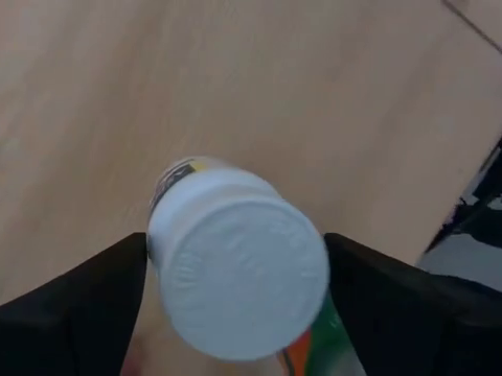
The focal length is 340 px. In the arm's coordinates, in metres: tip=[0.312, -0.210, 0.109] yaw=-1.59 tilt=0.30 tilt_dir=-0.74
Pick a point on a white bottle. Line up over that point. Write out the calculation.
White bottle: at (237, 245)
Where the gripper would land: (239, 250)
Error right in the image ≈ -0.008 m
Error up in the image ≈ 0.010 m
Image right, in the arm's axes = (cos(yaw), sin(yaw)) = (cos(-1.59), sin(-1.59)) = (-0.019, -1.000)
Image up, in the arm's axes = (-sin(yaw), cos(yaw)) = (1.000, -0.019)
Move = error right * image right + error up * image up = -0.008 * (-0.019, -1.000) + 0.010 * (1.000, -0.019) = (0.010, 0.008) m
Target = tip + move = (0.312, -0.210) + (0.010, 0.008) = (0.322, -0.202) m
Distance to move = sqrt(0.010^2 + 0.008^2) = 0.013 m
Lined up before moving (within 0.02 m)? 0.013 < 0.02, so yes
